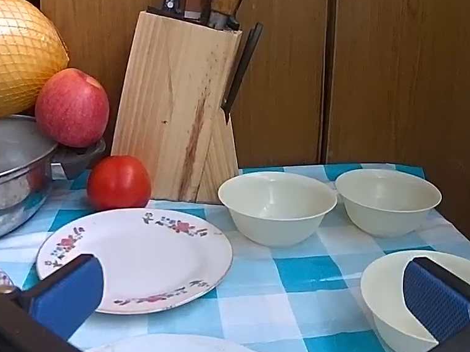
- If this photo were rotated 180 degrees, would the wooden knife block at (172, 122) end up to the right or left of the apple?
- Left.
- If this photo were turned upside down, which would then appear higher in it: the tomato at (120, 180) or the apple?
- The tomato.
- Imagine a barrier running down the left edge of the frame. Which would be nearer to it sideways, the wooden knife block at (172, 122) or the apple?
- The apple.
